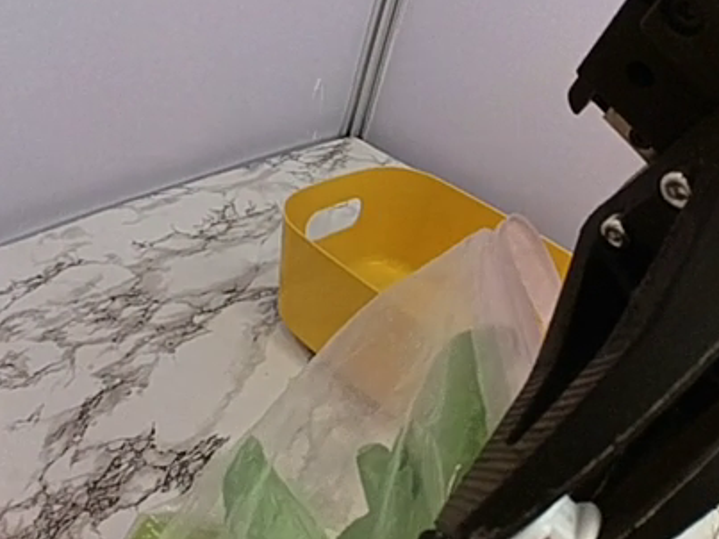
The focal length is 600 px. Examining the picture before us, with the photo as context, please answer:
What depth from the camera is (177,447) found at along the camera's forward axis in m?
0.42

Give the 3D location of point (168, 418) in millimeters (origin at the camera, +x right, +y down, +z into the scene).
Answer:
(-149, 114, 443)

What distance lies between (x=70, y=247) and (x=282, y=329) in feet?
0.79

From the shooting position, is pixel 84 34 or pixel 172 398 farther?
pixel 84 34

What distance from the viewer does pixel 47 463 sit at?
38.0 centimetres

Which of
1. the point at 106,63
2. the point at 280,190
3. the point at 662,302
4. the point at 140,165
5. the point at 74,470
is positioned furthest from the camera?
the point at 280,190

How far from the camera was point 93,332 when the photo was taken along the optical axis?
19.47 inches

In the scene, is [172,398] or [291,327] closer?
[172,398]

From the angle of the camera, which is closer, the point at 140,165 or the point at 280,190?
the point at 140,165

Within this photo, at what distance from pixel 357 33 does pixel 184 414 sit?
65.5 centimetres

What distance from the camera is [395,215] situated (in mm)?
643

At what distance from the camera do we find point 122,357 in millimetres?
479

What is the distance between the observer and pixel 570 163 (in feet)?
2.65

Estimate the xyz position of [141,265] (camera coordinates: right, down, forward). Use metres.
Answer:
(-0.220, -0.003, 0.583)

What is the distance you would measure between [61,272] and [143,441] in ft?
0.71

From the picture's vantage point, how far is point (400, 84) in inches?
37.20

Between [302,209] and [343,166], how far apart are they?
0.34m

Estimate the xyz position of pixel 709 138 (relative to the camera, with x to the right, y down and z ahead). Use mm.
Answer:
(51, -19, 77)

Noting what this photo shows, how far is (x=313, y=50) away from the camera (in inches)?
32.56

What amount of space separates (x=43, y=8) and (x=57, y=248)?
23.7cm

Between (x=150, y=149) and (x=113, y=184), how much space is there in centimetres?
6.2

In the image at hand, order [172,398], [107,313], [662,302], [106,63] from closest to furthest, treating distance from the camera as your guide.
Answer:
[662,302], [172,398], [107,313], [106,63]

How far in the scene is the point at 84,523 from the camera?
13.85 inches
